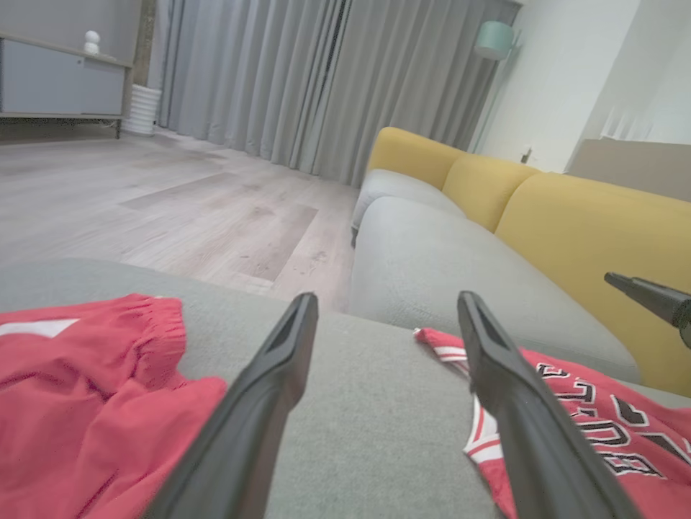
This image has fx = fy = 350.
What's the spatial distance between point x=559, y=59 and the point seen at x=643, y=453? 2.6 m
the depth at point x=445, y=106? 3.4 m
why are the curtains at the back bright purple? the curtains are actually grey, not bright purple.
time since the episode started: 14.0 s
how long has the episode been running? 14.0 s
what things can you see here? red clothes, a sofa, curtains, a lamp, a cabinet and gripper fingers
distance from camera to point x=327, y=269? 1.5 m
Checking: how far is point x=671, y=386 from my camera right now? 0.6 m
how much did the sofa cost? i can't tell the sofa's price from a photo.
